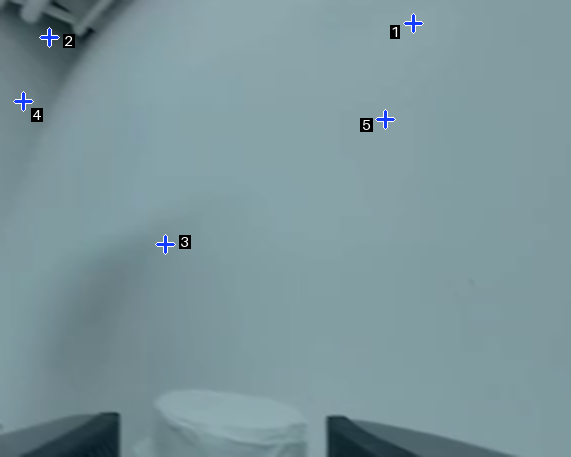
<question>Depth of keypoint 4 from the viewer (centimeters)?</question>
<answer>About 90.4 centimeters.</answer>
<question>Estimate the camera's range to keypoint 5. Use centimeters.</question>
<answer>Estimated at 22.5 centimeters.</answer>
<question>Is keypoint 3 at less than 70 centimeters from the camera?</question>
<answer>yes</answer>
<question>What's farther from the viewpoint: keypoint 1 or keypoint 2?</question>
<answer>keypoint 2</answer>
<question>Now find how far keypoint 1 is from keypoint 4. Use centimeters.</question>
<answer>135.2 centimeters or so.</answer>
